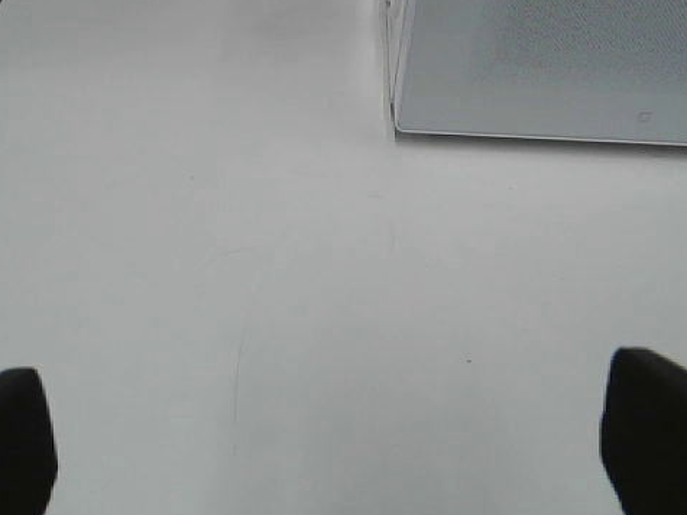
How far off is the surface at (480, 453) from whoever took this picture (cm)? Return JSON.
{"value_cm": 39.3}
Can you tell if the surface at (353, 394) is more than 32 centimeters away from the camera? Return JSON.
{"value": true}
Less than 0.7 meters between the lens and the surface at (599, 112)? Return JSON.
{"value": true}
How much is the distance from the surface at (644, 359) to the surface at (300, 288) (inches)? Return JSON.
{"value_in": 13.8}
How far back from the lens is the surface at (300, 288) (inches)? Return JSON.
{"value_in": 18.0}
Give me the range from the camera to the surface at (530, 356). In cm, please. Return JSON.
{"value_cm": 43.4}
